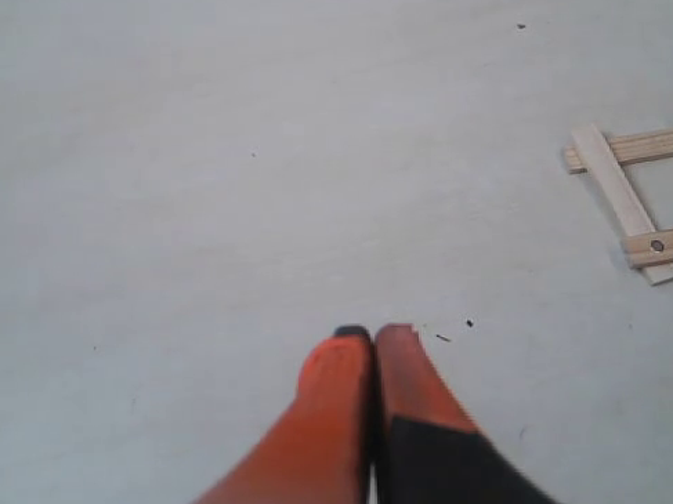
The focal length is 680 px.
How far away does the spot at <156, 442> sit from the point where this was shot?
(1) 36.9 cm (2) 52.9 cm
(1)
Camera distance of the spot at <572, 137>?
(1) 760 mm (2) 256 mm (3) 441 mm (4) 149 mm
(3)
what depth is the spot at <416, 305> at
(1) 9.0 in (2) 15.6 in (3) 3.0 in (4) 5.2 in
(2)
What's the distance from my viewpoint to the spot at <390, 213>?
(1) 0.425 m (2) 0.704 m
(1)
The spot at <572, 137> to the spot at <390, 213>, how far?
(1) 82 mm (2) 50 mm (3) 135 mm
(3)
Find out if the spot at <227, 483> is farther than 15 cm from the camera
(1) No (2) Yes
(1)
